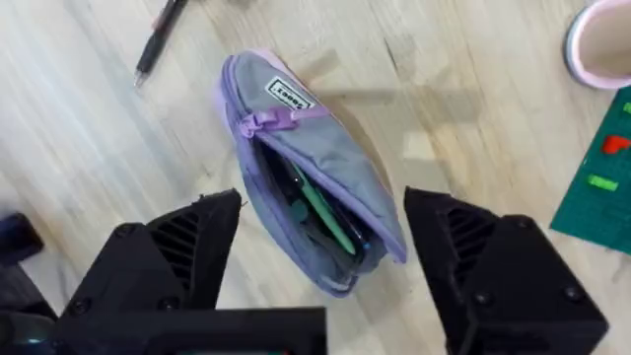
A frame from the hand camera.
Find the true width of the bag. Tell me briefly.
About 3.7 inches across.
In this picture, how far from the camera is the bag? Answer in a sentence.
Its depth is about 13.1 inches.
What is the length of the bag at its widest or tallest, whichever is longer? Answer in a sentence.
That's around 8.6 inches.
